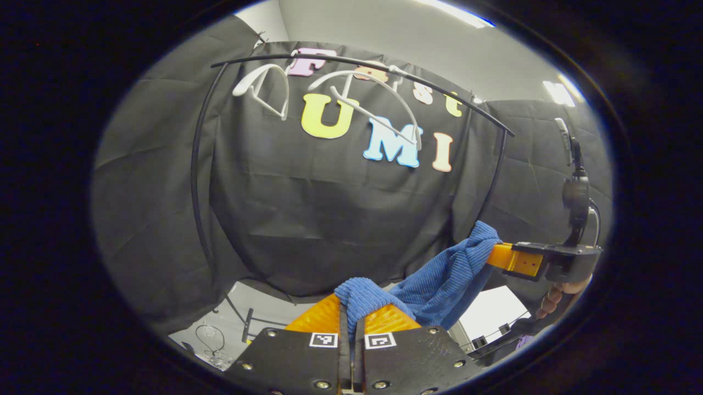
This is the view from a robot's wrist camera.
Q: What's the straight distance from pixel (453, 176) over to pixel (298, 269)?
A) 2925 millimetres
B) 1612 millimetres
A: B
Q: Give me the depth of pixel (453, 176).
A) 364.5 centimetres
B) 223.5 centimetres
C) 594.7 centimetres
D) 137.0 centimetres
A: D
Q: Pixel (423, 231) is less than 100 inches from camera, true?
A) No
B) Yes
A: B
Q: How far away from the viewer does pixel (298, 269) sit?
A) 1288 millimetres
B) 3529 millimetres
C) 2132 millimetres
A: A
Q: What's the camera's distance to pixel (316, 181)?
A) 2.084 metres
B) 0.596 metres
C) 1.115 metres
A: C
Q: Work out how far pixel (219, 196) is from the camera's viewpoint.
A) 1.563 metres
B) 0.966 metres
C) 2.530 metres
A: B
